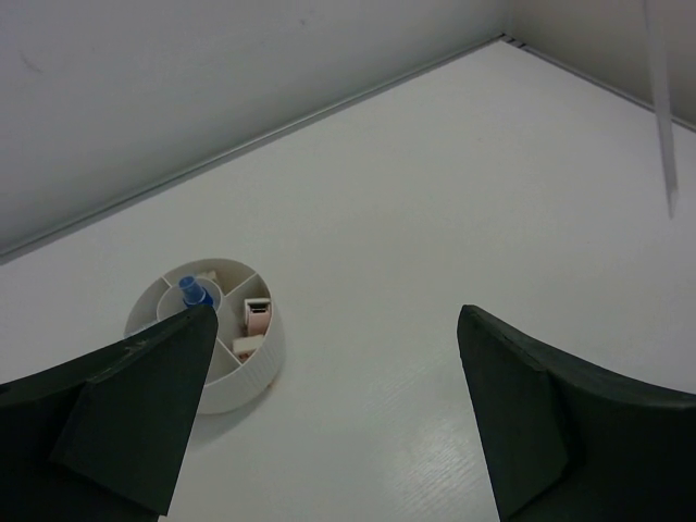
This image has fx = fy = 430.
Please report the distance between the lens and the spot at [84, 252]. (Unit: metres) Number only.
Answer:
0.600
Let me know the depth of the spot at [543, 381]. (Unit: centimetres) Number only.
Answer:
8.3
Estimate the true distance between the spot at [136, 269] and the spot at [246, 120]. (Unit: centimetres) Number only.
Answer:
33.3
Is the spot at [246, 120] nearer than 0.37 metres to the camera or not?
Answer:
No.
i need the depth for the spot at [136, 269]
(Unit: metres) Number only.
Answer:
0.575
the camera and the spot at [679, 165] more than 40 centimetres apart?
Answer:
Yes.
